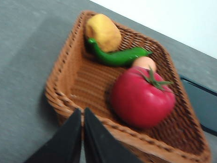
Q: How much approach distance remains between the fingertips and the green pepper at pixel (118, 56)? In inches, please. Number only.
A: 10.6
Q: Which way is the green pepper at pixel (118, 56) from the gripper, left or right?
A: right
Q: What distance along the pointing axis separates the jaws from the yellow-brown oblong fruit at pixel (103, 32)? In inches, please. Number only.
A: 9.7
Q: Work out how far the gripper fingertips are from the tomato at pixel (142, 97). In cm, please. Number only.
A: 14.7
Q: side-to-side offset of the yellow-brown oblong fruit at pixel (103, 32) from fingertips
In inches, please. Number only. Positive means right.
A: +1.4
